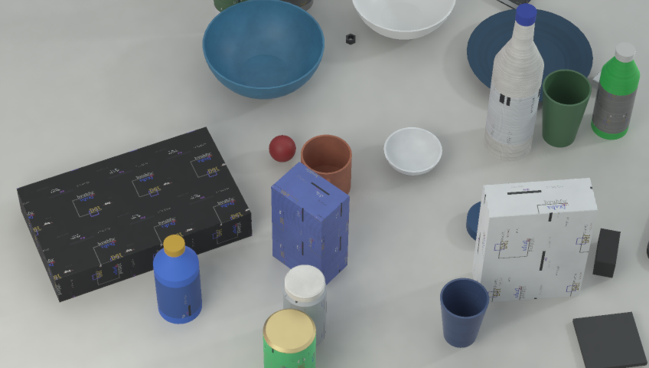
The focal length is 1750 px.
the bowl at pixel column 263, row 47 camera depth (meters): 2.90
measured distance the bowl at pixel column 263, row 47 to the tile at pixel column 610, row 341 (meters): 0.77
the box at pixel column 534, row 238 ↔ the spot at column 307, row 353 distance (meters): 0.36
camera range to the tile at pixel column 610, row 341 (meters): 2.55
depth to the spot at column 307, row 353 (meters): 2.43
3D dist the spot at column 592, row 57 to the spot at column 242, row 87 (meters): 0.58
